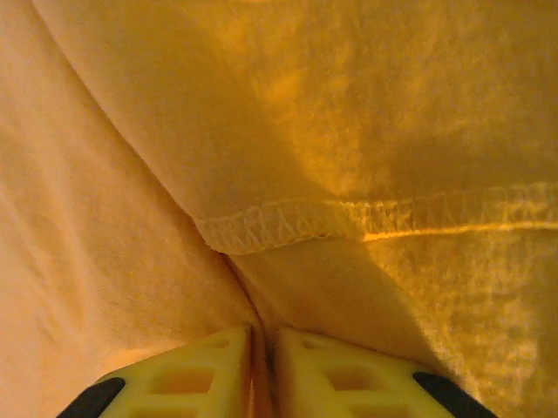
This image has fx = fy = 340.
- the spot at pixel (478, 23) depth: 6.1cm
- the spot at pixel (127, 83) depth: 8.1cm
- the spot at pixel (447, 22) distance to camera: 6.2cm
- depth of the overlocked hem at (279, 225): 7.5cm
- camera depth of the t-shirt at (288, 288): 8.0cm
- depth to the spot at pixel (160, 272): 9.4cm
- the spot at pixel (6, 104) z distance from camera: 10.4cm
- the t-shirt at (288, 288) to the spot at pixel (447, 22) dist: 6.3cm
